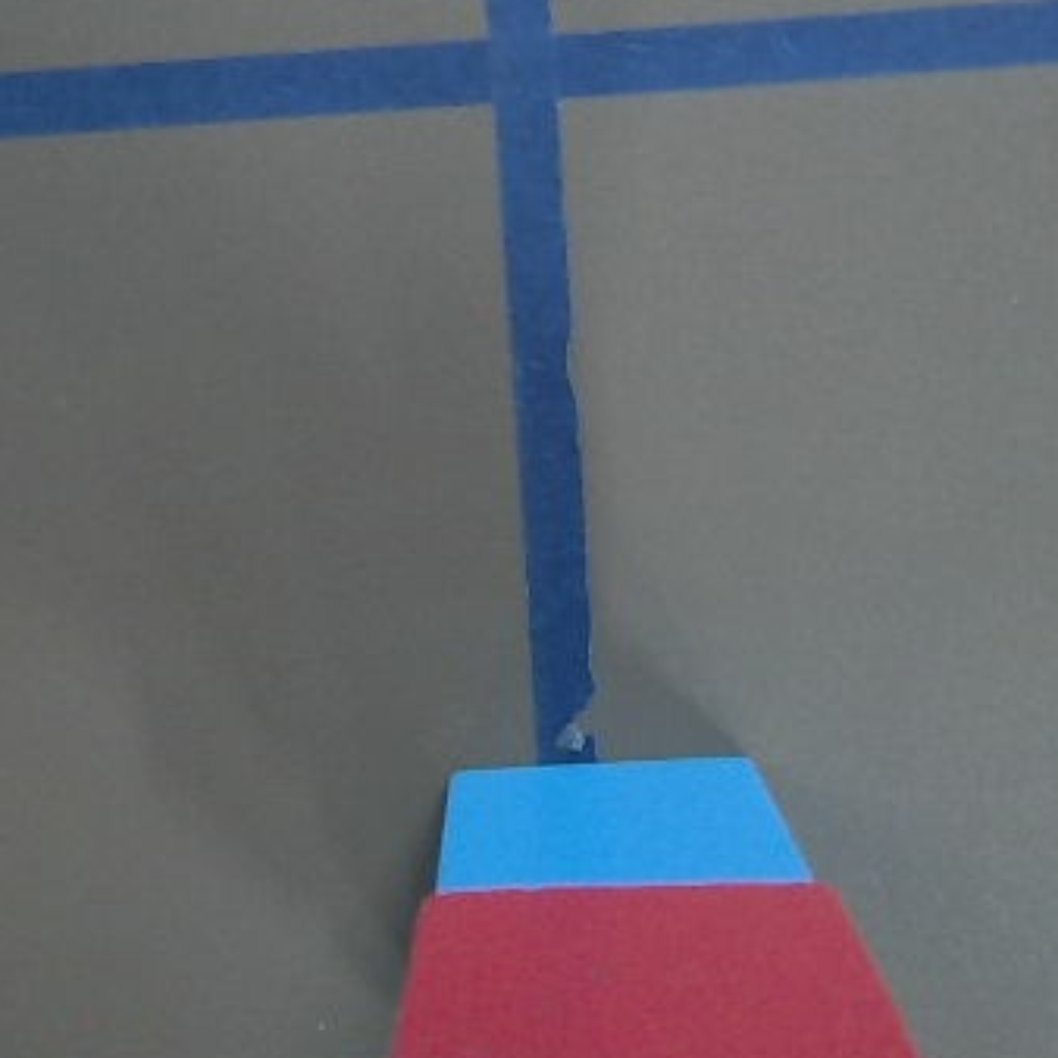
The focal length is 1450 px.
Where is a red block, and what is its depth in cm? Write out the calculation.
Position in the image: (652, 993)
Edge pixels: (408, 993), (887, 993)
Size in pixels = 887 − 408 = 479 px
Actual size ≈ 4.9 cm
Distance = focal length × actual size ÷ size in pixels = 1450 × 4.9 ÷ 479 = 14.8 cm
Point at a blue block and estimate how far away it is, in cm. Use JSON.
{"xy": [621, 827], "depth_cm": 19.9}
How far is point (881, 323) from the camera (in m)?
0.23
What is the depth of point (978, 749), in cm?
23.2
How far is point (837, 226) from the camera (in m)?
0.23
